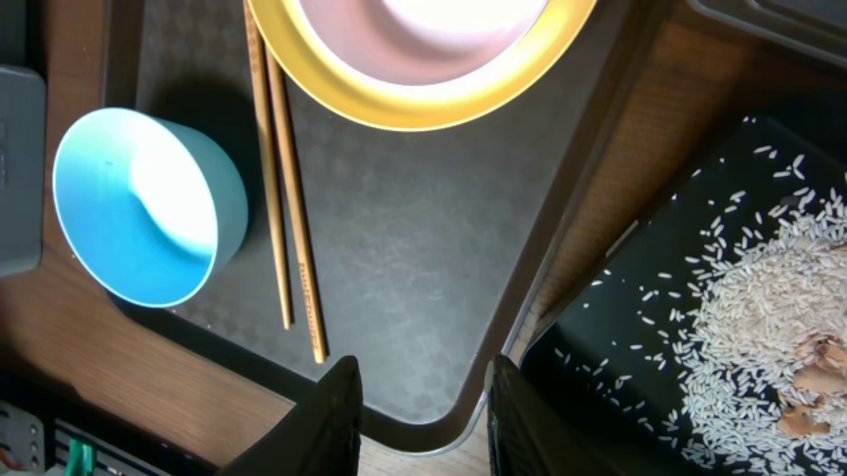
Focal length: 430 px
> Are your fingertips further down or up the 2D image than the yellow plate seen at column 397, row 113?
The fingertips are further down in the 2D image.
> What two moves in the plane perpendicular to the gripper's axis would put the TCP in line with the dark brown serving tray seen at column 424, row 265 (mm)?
Move 2 millimeters right and 54 millimeters down.
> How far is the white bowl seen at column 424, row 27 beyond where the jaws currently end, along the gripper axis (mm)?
I'd say 176 millimeters.
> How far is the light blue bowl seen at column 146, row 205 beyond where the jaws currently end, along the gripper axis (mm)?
I'd say 213 millimeters.
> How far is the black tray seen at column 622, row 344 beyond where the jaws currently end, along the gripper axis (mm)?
I'd say 125 millimeters.
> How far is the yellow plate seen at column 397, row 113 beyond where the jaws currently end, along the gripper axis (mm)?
I'd say 165 millimeters.
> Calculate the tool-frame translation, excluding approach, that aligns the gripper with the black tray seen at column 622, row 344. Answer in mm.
It's 115 millimeters right and 86 millimeters down in the gripper's frame.
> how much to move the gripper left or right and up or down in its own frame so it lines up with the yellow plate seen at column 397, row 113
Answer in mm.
Go 13 millimeters left and 36 millimeters up.
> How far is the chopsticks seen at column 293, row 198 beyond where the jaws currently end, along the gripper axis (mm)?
I'd say 181 millimeters.
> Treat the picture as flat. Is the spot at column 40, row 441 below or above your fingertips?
The spot at column 40, row 441 appears below the fingertips in the picture.
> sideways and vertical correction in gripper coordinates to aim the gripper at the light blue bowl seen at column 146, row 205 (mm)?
Move 197 millimeters left and 36 millimeters down.
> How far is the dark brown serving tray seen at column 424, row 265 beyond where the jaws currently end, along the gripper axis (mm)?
I'd say 160 millimeters.
